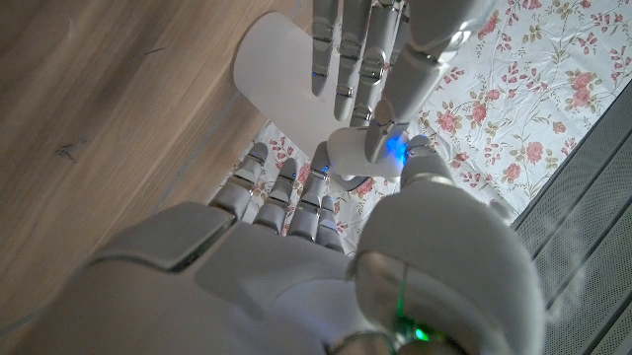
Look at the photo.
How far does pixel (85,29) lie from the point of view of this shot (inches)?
6.3 in

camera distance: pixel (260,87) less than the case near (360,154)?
nope

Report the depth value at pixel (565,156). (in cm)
73.5 cm

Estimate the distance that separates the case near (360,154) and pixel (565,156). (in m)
0.992 m

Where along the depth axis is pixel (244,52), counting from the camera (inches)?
12.9 in

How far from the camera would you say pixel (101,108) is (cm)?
20.6 cm

